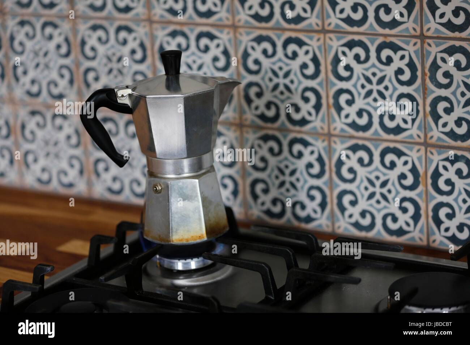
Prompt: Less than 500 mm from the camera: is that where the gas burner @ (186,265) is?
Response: No

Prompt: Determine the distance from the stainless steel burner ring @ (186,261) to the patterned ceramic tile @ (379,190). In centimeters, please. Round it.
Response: About 25 cm

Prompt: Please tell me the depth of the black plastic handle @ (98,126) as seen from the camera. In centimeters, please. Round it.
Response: About 108 cm

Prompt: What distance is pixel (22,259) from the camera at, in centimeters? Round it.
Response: About 122 cm

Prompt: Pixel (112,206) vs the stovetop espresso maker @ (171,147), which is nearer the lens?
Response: The stovetop espresso maker @ (171,147)

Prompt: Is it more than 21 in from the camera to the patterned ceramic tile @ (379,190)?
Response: Yes

